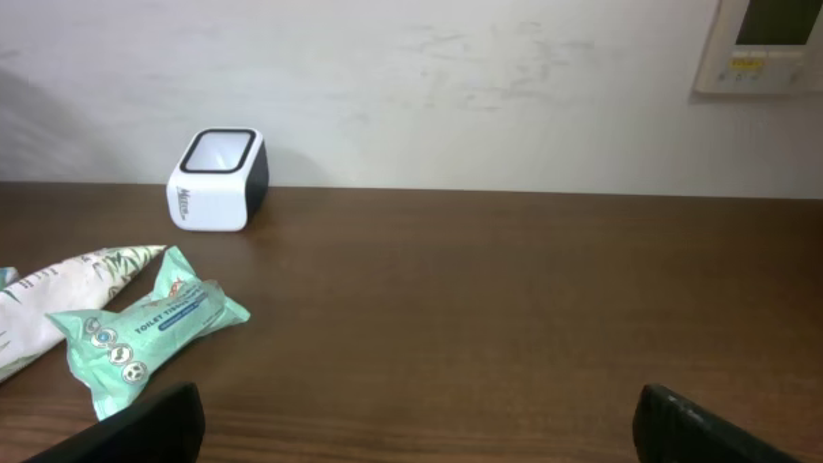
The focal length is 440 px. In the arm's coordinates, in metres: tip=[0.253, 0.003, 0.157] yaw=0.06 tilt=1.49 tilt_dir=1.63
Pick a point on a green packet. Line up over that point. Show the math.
Green packet: at (123, 342)
Going straight down, the gripper lands: below the image
Offset right in the image ≈ -0.196 m
Offset up in the image ≈ 0.155 m
Image right, in the arm's axes = (cos(yaw), sin(yaw)) = (cos(0.06), sin(0.06)) = (0.998, 0.060)
Image up, in the arm's axes = (-sin(yaw), cos(yaw)) = (-0.060, 0.998)
Move = offset right × image right + offset up × image up = -0.196 × (0.998, 0.060) + 0.155 × (-0.060, 0.998) = (-0.205, 0.143) m
Target = tip + move = (0.253, 0.003) + (-0.205, 0.143) = (0.048, 0.146) m
Length of the move = √((-0.205)² + 0.143²) = 0.250 m
Lined up already (within 0.02 m)? 0.250 ≥ 0.02, so no
